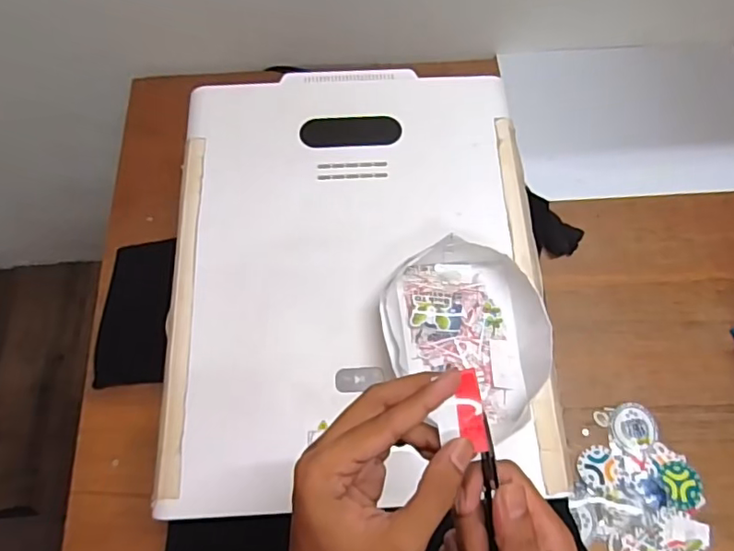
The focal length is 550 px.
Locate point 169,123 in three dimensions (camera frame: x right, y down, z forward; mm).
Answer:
(-306, -236, 865)

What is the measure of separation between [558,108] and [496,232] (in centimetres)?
50.1

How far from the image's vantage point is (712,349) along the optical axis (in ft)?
2.411

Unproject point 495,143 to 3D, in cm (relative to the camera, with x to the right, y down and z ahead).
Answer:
(15.6, -16.0, 66.4)

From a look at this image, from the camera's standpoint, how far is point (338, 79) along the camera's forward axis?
718mm

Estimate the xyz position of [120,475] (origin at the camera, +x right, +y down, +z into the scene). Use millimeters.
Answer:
(-305, 248, 695)

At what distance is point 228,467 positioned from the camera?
0.546 m

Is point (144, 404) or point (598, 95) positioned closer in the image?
point (144, 404)

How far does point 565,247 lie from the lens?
775 mm

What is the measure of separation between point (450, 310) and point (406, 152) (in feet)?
0.680

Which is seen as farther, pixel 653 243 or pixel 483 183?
pixel 653 243

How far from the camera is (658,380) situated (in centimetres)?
72.4

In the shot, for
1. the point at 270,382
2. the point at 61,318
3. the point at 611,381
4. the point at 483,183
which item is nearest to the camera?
the point at 270,382

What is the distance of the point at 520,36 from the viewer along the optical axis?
3.187 feet

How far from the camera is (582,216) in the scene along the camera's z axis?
820 millimetres

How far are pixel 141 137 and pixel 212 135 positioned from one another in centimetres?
25.9

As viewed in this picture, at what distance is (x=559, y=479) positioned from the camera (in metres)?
0.531

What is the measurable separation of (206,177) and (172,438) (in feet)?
0.971

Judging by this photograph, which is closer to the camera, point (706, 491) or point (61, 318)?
point (706, 491)

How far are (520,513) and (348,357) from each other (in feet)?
0.983

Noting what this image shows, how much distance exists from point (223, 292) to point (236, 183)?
0.443 ft

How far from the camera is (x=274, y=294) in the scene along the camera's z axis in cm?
61.2

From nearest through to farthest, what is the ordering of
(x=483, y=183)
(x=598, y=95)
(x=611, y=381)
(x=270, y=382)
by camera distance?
(x=270, y=382)
(x=483, y=183)
(x=611, y=381)
(x=598, y=95)
